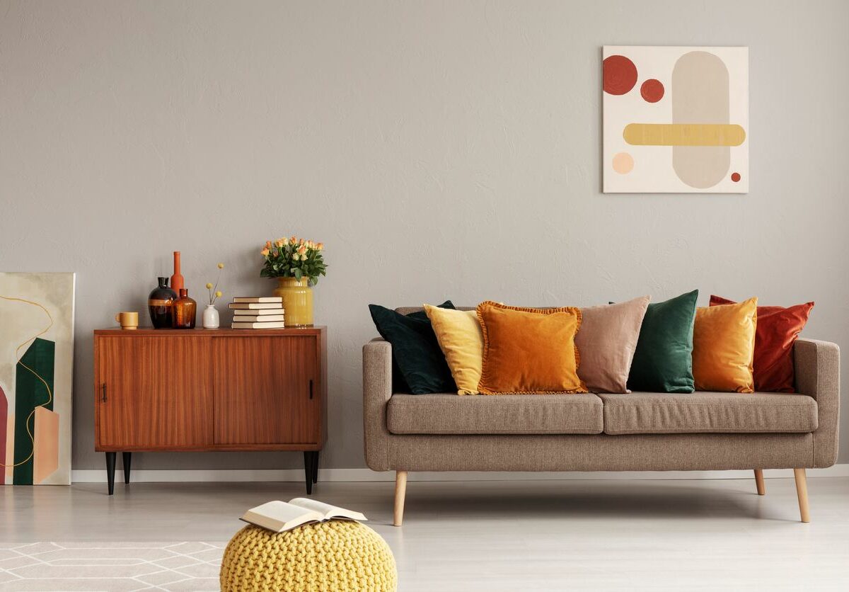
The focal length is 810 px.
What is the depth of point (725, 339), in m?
3.430
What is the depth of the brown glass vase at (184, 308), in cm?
388.7
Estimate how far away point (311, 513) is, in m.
2.100
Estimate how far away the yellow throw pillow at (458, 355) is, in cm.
343.9
